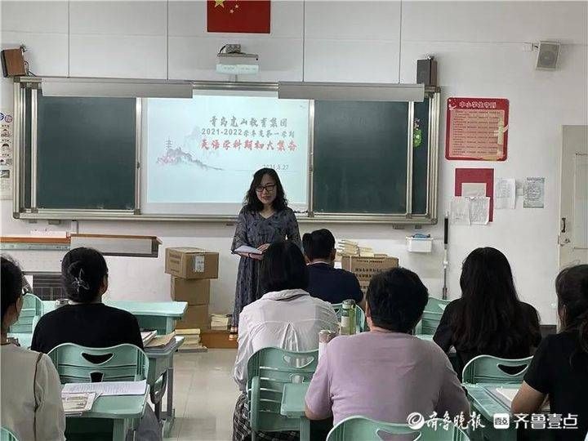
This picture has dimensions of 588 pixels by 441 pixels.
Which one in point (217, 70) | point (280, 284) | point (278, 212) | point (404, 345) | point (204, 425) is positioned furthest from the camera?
point (217, 70)

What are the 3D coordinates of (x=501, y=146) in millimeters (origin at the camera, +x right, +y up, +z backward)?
(1862, 665, -6656)

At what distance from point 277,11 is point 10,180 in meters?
2.76

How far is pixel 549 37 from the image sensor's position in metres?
6.67

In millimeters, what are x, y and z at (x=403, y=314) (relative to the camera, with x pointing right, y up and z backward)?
(315, -268, -2125)

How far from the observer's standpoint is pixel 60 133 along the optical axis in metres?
6.44

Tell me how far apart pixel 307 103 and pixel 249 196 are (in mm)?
1725

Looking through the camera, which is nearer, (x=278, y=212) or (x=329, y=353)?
(x=329, y=353)

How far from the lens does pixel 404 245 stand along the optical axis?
6660mm

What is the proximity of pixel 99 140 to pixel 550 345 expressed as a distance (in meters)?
5.05

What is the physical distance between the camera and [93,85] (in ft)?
19.8

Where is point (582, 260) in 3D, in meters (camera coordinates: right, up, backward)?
(2.61, -0.37, -6.70)

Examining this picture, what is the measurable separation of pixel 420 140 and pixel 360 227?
3.06 feet

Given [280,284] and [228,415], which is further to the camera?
[228,415]

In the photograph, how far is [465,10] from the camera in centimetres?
664

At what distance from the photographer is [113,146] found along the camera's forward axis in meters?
6.45

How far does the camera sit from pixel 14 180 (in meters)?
6.43

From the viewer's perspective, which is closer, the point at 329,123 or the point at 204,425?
the point at 204,425

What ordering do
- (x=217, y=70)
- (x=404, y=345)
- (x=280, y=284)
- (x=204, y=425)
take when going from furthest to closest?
(x=217, y=70)
(x=204, y=425)
(x=280, y=284)
(x=404, y=345)

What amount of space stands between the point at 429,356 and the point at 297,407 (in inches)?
19.1

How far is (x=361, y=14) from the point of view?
6.57m

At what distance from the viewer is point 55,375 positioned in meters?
2.03

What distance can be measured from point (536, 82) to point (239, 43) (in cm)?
270
